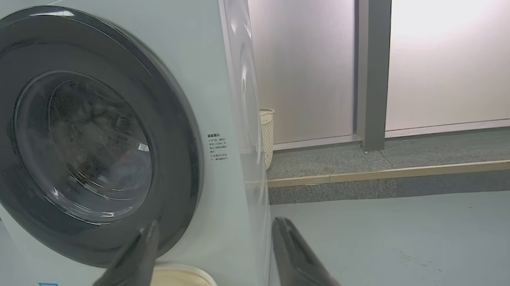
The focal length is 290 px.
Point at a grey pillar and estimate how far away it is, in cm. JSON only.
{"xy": [376, 22], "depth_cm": 103.7}
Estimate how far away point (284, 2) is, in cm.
114.5
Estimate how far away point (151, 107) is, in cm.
45.8
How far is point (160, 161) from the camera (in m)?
0.504
